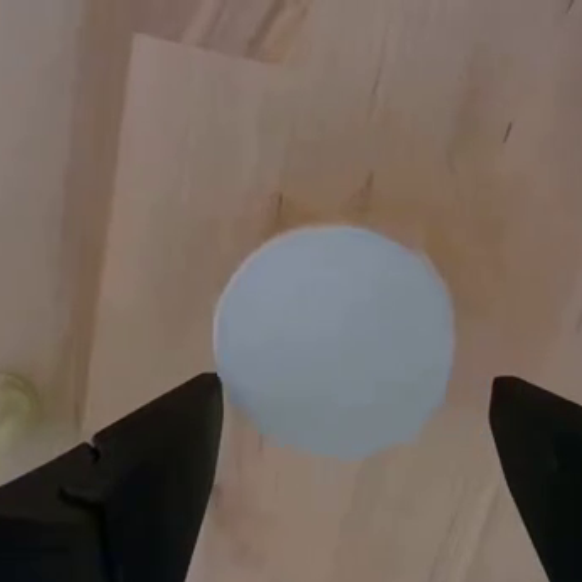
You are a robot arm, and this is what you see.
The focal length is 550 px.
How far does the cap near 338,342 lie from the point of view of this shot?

10.0 cm

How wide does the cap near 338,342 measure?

4.4 cm

